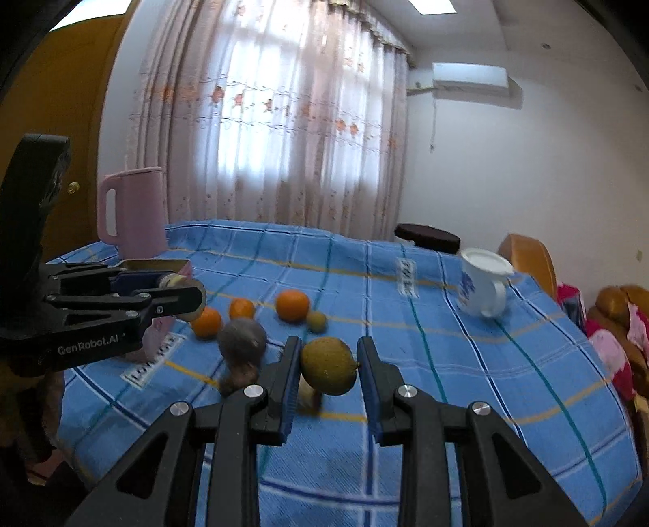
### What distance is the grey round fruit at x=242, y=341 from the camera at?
8.5 inches

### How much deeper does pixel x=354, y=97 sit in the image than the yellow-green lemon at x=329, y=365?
58.5 inches

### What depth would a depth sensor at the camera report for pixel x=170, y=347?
9.4 inches

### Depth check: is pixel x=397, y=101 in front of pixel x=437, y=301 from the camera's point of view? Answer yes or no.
no

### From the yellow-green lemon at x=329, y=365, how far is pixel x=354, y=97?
82.9 inches

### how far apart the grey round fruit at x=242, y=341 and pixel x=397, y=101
104.4 inches

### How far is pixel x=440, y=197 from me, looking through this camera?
89.1 inches

